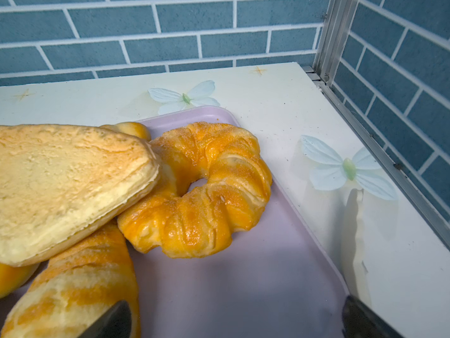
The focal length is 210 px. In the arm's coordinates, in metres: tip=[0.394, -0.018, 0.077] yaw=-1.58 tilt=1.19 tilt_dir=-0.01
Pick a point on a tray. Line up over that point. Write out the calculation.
Tray: pixel (245, 306)
Where the gripper would land: (232, 336)
Gap right in the picture ≈ 0.010 m
Gap up in the picture ≈ 0.017 m
Picture right, in the arm's axes = (cos(yaw), sin(yaw)) = (cos(-1.58), sin(-1.58)) = (-0.009, -1.000)
Picture up, in the arm's axes = (-sin(yaw), cos(yaw)) = (1.000, -0.009)
Move = gap right · picture right + gap up · picture up = 0.010 · (-0.009, -1.000) + 0.017 · (1.000, -0.009) = (0.017, -0.010) m
Target = tip + move = (0.394, -0.018) + (0.017, -0.010) = (0.411, -0.028) m
Length of the move = √(0.017² + (-0.010)²) = 0.01972 m
Already lined up (within 0.02 m)? 0.01972 < 0.02, so yes
